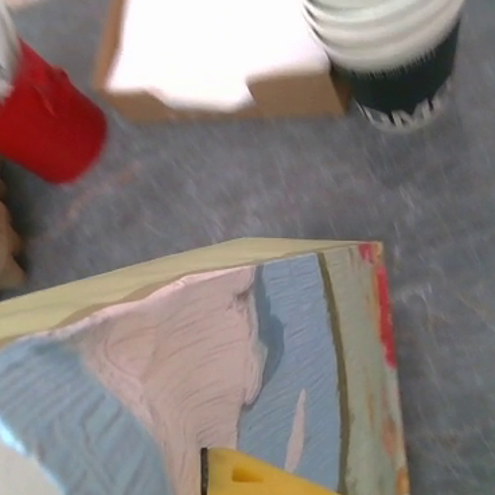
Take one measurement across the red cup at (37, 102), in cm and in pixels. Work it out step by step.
True span ≈ 8.9 cm
Endpoints: (0, 154), (60, 70)
Apparent span = √((60 - 0)² + (154 - 70)²) = 103 px
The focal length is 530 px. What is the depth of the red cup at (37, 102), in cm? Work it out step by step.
Distance from the camera = focal length · true span / apparent span = 530 · 8.9 / 103 = 45.8 cm
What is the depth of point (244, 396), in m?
0.107
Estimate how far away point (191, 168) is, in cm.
45.1
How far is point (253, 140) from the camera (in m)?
0.430
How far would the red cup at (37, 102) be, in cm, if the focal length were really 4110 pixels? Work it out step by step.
Distance from the camera = focal length · true span / apparent span = 4110 · 8.9 / 103 = 355.1 cm
